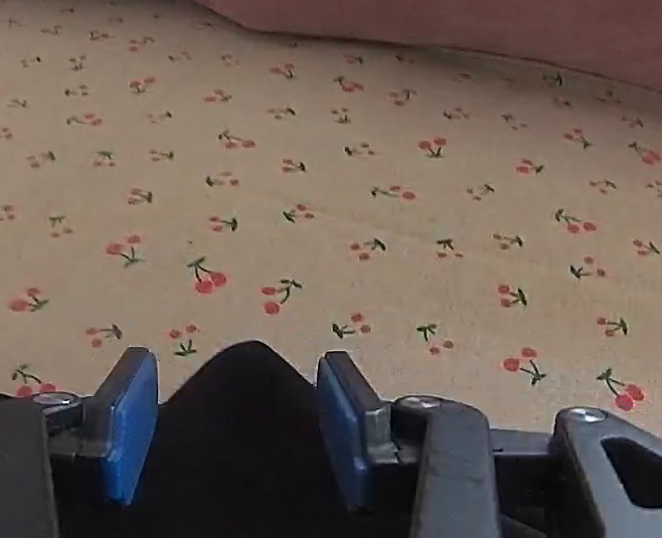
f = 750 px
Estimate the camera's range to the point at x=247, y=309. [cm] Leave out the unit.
26.9
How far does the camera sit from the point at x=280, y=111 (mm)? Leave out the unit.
362
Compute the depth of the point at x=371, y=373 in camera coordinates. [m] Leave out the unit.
0.250
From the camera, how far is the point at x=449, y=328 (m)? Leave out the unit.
0.264
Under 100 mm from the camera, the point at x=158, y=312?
no
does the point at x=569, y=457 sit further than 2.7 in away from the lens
yes
